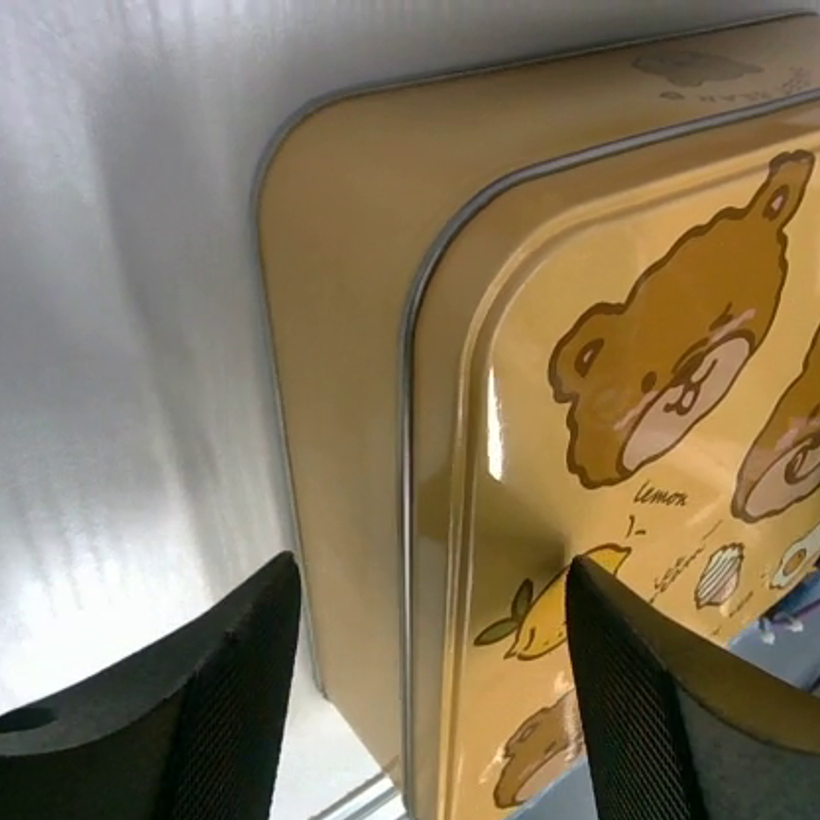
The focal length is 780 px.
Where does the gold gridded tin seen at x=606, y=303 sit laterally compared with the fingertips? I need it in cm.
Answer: 2.7 right
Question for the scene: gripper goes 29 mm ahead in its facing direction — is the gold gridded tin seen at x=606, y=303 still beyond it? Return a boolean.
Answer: False
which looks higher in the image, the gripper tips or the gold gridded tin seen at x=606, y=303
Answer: The gold gridded tin seen at x=606, y=303
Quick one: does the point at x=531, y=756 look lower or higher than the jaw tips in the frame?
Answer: Lower
